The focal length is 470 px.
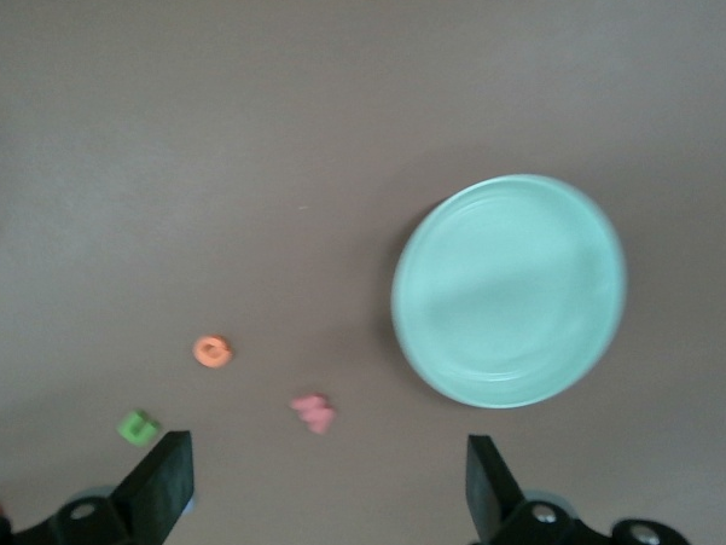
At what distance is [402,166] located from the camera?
389 millimetres

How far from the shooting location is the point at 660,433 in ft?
1.485

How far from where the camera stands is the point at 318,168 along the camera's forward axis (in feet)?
1.257

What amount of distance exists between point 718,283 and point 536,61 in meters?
0.269

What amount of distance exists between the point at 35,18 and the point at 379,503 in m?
0.490

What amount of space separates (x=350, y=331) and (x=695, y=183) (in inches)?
13.23

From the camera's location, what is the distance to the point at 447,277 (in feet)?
1.320

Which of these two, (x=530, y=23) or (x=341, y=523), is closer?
(x=530, y=23)

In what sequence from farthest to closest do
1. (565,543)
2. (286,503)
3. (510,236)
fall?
(286,503) > (510,236) > (565,543)

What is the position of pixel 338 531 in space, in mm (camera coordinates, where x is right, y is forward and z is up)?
(-23, 437, -244)

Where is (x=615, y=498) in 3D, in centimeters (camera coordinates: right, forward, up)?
(25.1, 46.0, -22.5)

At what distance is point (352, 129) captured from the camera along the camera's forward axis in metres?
0.381

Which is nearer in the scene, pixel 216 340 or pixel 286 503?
pixel 216 340

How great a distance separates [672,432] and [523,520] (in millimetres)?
454

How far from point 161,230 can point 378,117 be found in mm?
199

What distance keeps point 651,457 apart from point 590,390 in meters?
0.101

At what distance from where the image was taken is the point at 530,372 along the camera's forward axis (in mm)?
422

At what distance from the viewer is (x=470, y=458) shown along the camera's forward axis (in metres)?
0.139

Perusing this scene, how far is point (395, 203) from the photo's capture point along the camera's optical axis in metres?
0.393

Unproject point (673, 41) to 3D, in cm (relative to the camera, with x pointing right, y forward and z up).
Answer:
(26.4, 39.4, 19.6)

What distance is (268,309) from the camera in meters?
0.398

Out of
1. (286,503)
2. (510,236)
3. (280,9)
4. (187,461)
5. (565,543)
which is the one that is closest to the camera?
(565,543)

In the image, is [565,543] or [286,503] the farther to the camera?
[286,503]
